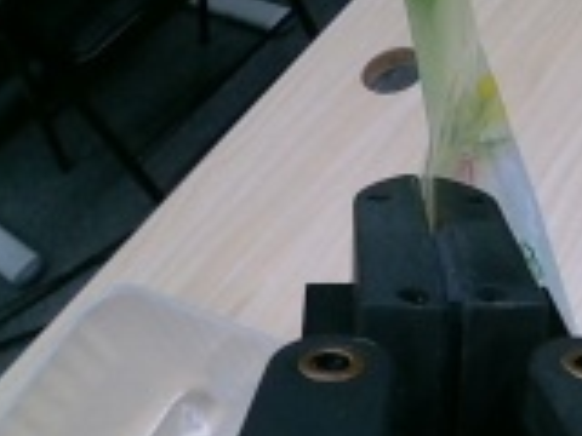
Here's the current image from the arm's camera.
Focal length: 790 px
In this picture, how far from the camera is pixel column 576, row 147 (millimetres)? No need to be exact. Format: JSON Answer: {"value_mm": 473}
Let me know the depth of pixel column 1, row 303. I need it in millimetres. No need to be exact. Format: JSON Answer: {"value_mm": 1482}
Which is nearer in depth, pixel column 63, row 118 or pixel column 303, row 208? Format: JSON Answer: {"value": "pixel column 303, row 208"}
